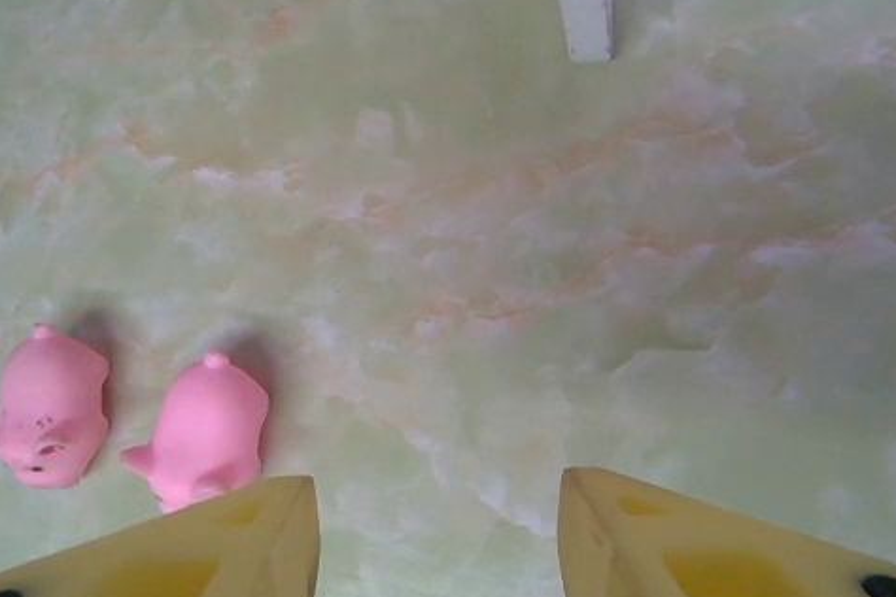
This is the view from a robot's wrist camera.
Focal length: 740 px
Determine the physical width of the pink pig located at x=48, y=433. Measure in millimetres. 35
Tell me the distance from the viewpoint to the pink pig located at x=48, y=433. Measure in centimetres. 21.6
